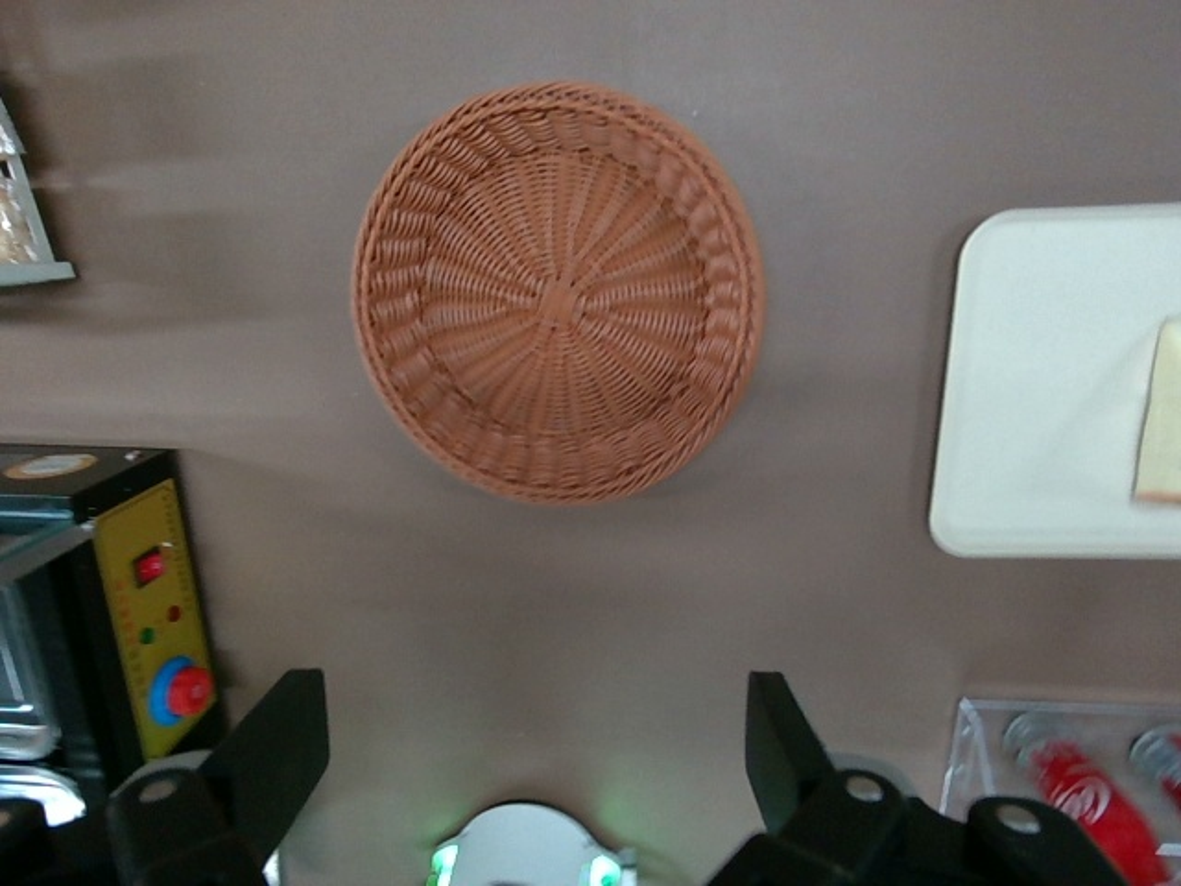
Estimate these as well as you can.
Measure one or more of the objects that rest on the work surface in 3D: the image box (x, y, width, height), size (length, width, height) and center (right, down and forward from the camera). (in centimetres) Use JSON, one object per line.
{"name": "round wicker basket", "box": [352, 83, 414, 421], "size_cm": [28.1, 28.1, 6.1], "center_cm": [-2.4, -10.1, 52.9]}

